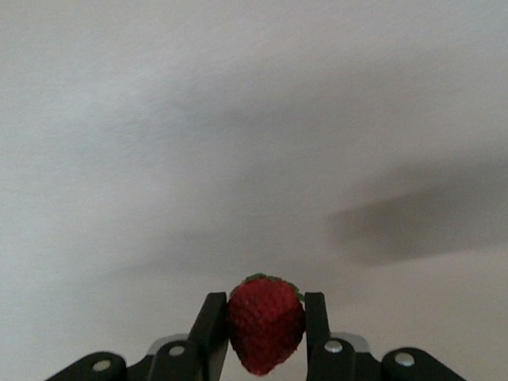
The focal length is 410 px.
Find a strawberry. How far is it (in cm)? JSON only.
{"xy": [265, 311], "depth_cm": 14.4}
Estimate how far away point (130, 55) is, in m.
0.201
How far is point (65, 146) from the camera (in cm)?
22.7
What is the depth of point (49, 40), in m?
0.209
